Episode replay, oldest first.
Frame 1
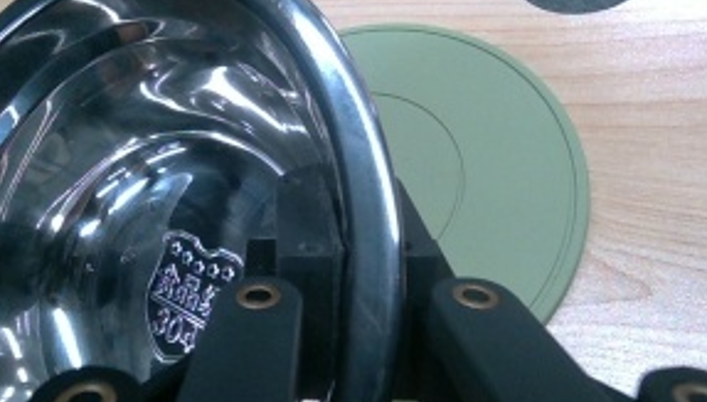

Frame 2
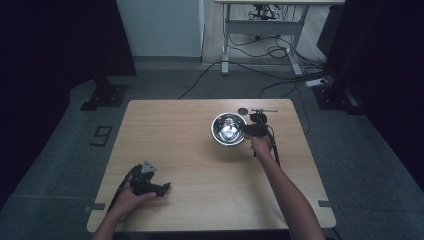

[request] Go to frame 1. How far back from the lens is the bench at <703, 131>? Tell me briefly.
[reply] That's 0.182 meters.
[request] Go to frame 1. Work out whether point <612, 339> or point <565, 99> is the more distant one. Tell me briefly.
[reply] Point <565, 99> is further.
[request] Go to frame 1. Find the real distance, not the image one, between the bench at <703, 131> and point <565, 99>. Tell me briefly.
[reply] That's roughly 0.041 meters.
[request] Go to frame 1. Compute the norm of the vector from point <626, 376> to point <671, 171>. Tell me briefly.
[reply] 0.066 meters or so.
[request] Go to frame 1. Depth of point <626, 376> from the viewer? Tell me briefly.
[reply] About 0.157 meters from the camera.
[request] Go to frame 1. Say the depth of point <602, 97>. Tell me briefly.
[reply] 0.196 meters, roughly.
